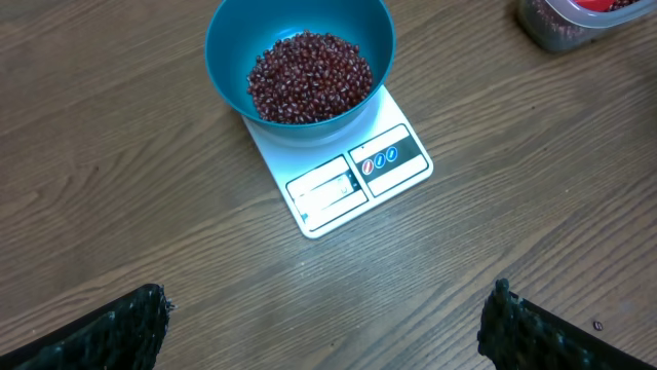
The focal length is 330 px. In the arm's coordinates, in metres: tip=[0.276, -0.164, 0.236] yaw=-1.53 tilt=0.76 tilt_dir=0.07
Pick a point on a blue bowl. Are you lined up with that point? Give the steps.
Blue bowl: pixel (252, 22)
Spot straight below the gripper: (333, 295)
Offset right in the image ≈ -0.083 m
Offset up in the image ≈ 0.262 m
Image right, in the arm's axes = (cos(yaw), sin(yaw)) = (cos(-1.53), sin(-1.53)) = (0.041, -0.999)
Image up, in the arm's axes = (-sin(yaw), cos(yaw)) = (0.999, 0.041)
Move = offset right × image right + offset up × image up = -0.083 × (0.041, -0.999) + 0.262 × (0.999, 0.041) = (0.258, 0.094) m
Target = tip + move = (0.276, -0.164) + (0.258, 0.094) = (0.534, -0.070) m
Length of the move = √(0.258² + 0.094²) = 0.275 m
Lined up (within 0.02 m)? 0.275 ≥ 0.02, so no
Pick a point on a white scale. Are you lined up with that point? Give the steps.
White scale: pixel (343, 171)
Spot straight below the gripper: (333, 295)
Offset right in the image ≈ 0.010 m
Offset up in the image ≈ 0.123 m
Image right, in the arm's axes = (cos(yaw), sin(yaw)) = (cos(-1.53), sin(-1.53)) = (0.041, -0.999)
Image up, in the arm's axes = (-sin(yaw), cos(yaw)) = (0.999, 0.041)
Move = offset right × image right + offset up × image up = 0.010 × (0.041, -0.999) + 0.123 × (0.999, 0.041) = (0.123, -0.005) m
Target = tip + move = (0.276, -0.164) + (0.123, -0.005) = (0.399, -0.169) m
Length of the move = √(0.123² + (-0.005)²) = 0.123 m
Lined up (within 0.02 m)? 0.123 ≥ 0.02, so no
